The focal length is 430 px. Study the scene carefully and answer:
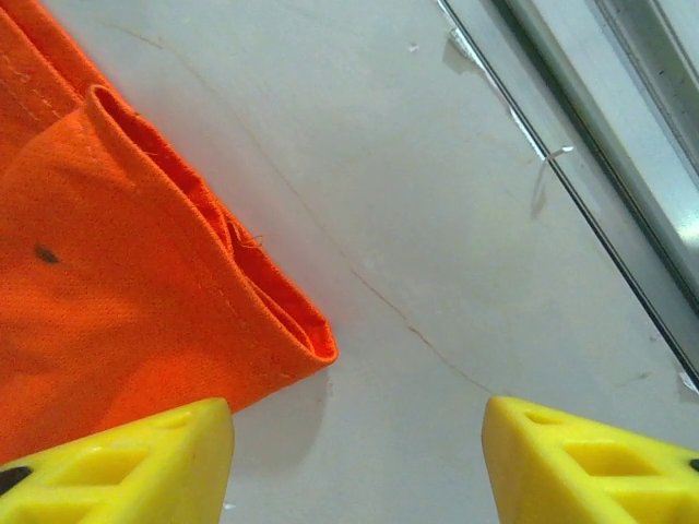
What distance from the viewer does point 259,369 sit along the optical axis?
12.4 cm

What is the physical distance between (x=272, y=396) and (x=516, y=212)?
0.310ft

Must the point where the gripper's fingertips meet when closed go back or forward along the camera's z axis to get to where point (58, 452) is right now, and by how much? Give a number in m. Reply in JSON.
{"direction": "back", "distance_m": 0.025}

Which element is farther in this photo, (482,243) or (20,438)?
(20,438)

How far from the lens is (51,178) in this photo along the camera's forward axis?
103mm

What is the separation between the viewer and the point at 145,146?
0.106 meters

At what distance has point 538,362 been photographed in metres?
0.121

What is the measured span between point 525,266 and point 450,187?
0.095 ft

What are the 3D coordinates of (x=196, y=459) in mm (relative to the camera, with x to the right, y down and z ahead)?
(-27, 35, 76)

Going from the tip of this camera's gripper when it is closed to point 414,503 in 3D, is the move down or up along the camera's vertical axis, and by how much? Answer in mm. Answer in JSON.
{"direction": "down", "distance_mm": 51}

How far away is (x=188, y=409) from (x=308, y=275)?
0.049m

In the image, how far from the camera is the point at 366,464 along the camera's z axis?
14.7 cm

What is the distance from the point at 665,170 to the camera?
95 millimetres

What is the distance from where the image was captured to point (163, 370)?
13.1 cm

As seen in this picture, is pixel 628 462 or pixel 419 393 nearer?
pixel 628 462

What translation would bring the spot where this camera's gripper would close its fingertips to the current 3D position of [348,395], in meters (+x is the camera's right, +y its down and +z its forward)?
(-0.002, 0.008, 0.043)

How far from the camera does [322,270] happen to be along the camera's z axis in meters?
0.120

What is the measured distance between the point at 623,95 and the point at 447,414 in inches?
3.83

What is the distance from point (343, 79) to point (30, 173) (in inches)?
3.13

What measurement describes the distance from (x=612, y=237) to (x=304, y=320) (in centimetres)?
8.3

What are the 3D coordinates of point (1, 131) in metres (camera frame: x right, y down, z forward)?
(-0.093, -0.035, 0.114)

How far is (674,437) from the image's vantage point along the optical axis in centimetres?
12.4

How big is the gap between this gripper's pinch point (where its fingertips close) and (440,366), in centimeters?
4.2

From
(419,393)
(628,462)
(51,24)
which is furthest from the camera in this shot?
(419,393)

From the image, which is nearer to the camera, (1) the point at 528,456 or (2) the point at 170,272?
(1) the point at 528,456

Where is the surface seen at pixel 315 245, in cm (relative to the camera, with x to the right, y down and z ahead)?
(-1.0, -0.4, 11.7)

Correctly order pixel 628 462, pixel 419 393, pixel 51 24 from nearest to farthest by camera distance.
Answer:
pixel 628 462
pixel 51 24
pixel 419 393
